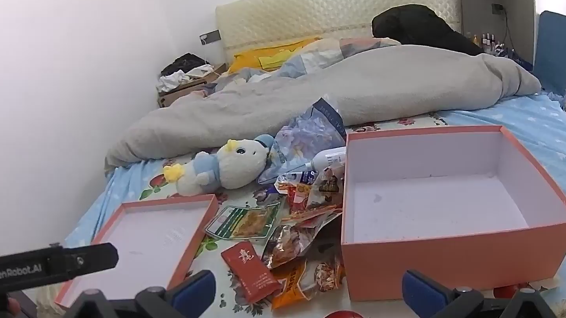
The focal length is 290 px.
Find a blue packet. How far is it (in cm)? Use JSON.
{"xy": [318, 129], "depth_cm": 67.4}
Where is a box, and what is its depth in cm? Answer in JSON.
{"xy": [458, 205], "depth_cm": 50.4}
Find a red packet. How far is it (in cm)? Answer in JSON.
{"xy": [246, 265], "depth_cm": 46.7}
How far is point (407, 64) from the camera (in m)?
0.913
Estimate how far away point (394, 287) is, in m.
0.363
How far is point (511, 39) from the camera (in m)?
1.533
